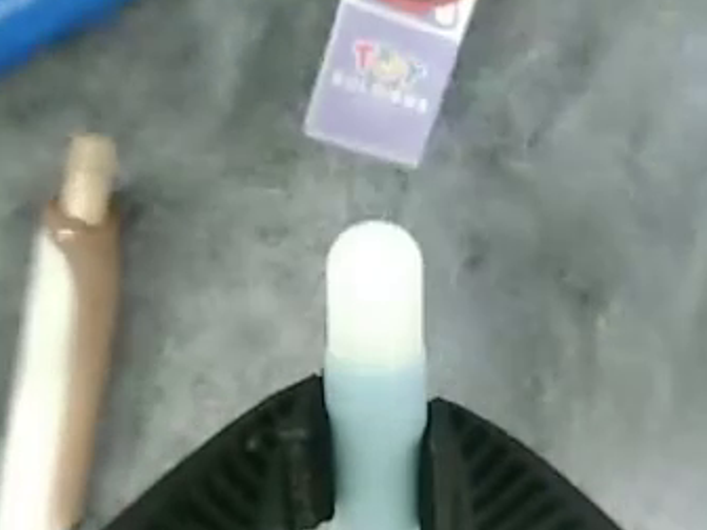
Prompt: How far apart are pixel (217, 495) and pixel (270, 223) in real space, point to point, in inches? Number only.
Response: 2.0

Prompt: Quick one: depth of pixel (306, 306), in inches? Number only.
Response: 5.9

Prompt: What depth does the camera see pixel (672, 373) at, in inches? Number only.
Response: 5.9

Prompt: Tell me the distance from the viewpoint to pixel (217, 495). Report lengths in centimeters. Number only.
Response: 10.7

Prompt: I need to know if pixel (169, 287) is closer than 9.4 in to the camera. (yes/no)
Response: Yes

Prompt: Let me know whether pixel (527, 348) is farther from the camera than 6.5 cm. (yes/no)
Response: Yes

